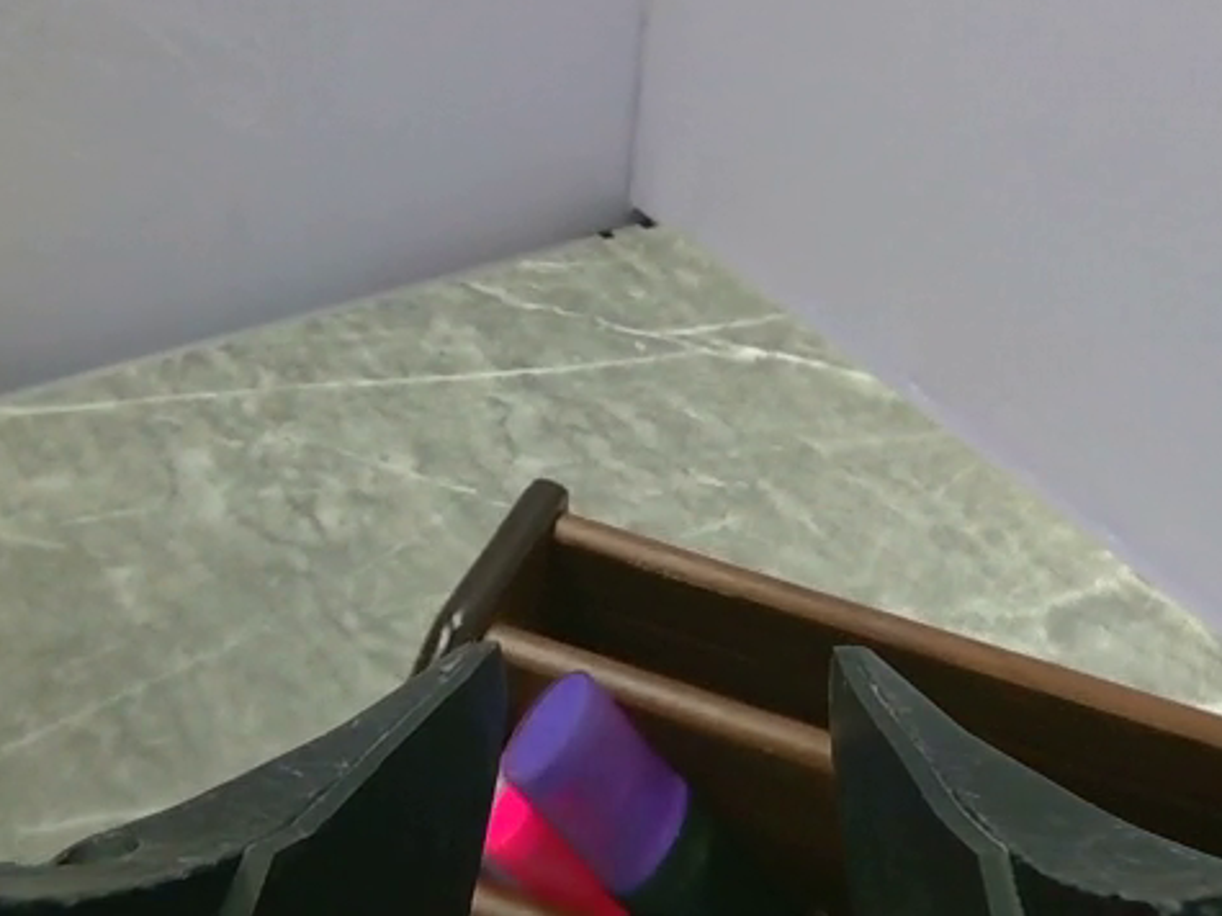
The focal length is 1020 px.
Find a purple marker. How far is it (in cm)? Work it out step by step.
Pixel: (577, 755)
Opposite edges: (625, 906), (716, 826)
Apparent size = √((716 - 625)² + (906 - 826)²) = 121 px
True size ≈ 2.3 cm
Depth = focal length · true size / apparent size = 1020 · 2.3 / 121 = 19.4 cm
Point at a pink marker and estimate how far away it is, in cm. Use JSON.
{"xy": [526, 852], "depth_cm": 19.0}
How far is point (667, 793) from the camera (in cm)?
19.1
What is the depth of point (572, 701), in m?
0.18
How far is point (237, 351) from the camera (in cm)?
48.3
